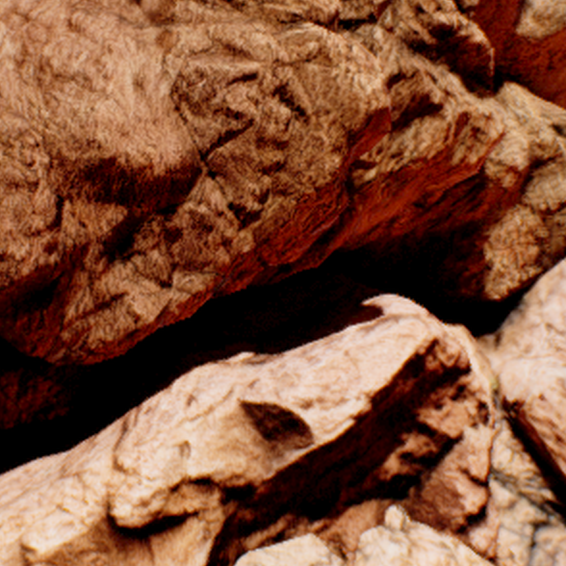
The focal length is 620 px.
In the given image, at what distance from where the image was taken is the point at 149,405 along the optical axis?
479 inches

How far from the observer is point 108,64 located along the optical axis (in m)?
9.96

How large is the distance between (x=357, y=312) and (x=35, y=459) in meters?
7.58

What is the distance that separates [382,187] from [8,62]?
8.04m

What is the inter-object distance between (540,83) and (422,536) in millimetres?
11991

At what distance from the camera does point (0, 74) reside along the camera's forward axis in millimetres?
9789

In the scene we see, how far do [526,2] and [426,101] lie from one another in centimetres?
540

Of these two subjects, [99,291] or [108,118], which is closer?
[108,118]

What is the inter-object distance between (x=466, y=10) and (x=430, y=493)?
1055 centimetres

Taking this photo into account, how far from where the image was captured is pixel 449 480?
14.7 meters

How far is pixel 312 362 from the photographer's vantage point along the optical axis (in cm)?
1217

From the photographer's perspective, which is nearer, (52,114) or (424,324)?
(52,114)

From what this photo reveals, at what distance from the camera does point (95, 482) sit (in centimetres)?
1067

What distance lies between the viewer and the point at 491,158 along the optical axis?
53.3 feet

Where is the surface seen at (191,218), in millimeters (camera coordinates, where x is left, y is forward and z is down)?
(1667, 11061, -1185)

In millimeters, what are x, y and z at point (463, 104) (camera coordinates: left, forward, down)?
(-3905, 13596, -3939)

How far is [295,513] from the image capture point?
12.8 m

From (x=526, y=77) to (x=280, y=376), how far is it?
11395 mm

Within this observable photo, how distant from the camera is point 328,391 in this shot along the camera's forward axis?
38.6ft

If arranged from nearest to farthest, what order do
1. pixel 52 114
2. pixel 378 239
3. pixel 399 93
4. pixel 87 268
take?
pixel 52 114 → pixel 87 268 → pixel 399 93 → pixel 378 239

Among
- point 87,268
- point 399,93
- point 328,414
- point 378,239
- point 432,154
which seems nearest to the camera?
point 87,268

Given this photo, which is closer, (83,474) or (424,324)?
(83,474)

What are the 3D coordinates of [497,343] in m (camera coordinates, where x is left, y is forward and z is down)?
(-5.64, 18.25, 1.41)
